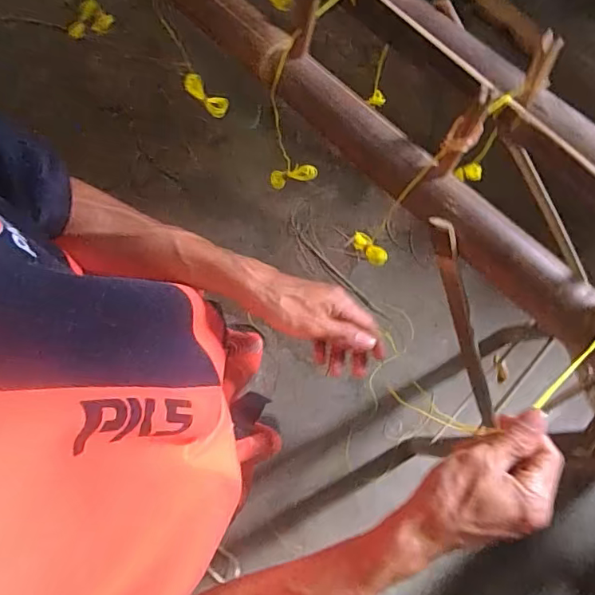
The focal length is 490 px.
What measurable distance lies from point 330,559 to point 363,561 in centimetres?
2.4

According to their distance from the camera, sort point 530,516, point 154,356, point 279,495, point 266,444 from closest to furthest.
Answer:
1. point 530,516
2. point 154,356
3. point 266,444
4. point 279,495

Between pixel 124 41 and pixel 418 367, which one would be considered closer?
pixel 418 367

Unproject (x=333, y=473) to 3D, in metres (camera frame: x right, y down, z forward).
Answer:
(0.089, 0.420, 1.212)

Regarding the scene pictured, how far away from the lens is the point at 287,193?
1.355 meters

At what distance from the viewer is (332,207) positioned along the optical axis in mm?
1337

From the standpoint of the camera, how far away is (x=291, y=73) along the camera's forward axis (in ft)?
1.479

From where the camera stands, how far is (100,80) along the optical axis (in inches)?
54.19

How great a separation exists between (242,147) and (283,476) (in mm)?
885

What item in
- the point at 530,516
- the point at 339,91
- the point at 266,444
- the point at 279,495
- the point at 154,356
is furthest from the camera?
the point at 279,495

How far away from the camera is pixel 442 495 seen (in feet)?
0.997

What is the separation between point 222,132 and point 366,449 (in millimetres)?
947

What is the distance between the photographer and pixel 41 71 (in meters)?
1.346

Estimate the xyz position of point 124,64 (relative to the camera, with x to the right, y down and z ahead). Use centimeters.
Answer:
(-48.6, -65.6, 137.4)

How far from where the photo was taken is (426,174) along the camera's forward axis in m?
0.426

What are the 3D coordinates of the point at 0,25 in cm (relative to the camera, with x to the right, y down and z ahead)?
(-80.4, -74.1, 133.9)

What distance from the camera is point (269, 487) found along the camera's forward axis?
123.7 cm

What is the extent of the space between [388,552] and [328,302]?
185mm

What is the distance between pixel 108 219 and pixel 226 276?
3.91 inches

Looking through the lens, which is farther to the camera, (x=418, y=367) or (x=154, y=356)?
(x=418, y=367)

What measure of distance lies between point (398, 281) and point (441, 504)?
1012 millimetres

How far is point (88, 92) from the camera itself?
4.507ft

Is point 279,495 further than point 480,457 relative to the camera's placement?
Yes
